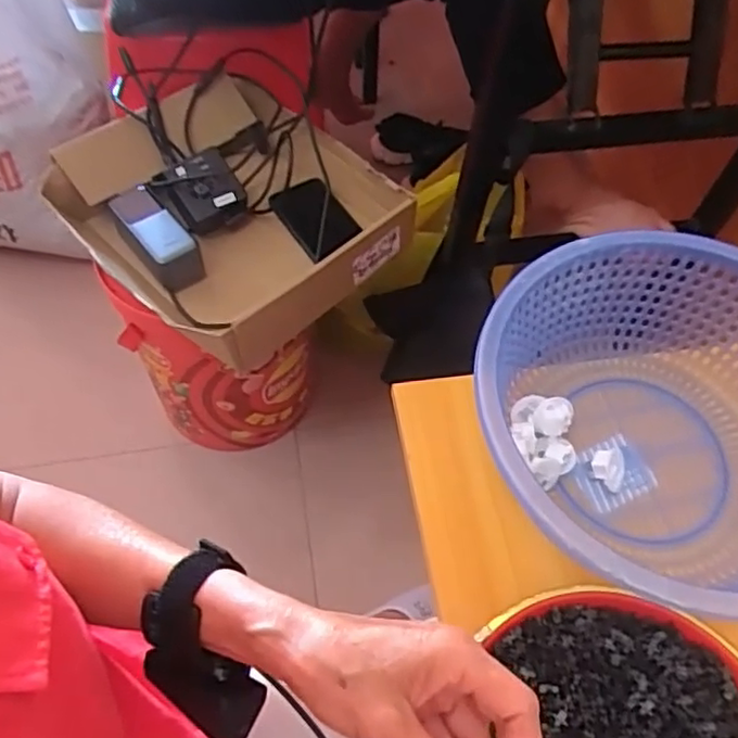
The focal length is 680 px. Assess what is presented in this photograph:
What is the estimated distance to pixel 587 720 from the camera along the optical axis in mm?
414

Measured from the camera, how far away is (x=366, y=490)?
1.133 metres

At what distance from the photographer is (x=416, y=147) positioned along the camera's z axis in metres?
1.379

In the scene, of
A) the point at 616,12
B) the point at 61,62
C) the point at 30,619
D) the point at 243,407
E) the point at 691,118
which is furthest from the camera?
the point at 616,12

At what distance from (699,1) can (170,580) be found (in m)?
0.753

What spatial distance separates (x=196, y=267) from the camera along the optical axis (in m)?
0.806

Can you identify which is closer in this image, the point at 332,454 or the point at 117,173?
the point at 117,173

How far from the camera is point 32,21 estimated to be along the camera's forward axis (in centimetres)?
100.2

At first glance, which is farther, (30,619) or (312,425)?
(312,425)

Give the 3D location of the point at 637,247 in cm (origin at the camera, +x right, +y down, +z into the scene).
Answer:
(20.5, -9.2, 52.0)

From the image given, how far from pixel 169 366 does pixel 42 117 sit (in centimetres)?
46.8

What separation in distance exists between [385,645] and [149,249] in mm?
584

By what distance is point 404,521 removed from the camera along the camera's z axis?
1.115 metres

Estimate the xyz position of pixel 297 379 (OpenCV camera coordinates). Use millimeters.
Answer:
(-104, 15, 1001)

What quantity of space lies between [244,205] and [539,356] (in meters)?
0.427

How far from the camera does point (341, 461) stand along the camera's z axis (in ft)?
3.746

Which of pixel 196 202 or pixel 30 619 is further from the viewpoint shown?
pixel 196 202

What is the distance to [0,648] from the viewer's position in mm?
274

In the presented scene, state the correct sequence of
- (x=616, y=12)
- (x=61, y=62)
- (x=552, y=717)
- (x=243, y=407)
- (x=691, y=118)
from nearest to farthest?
(x=552, y=717)
(x=691, y=118)
(x=243, y=407)
(x=61, y=62)
(x=616, y=12)

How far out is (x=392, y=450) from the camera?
112.3cm

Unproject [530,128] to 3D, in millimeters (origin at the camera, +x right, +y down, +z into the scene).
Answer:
(178, -265, 753)

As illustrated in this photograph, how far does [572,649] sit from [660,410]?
0.223 metres

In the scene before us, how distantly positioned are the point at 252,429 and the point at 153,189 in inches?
14.71
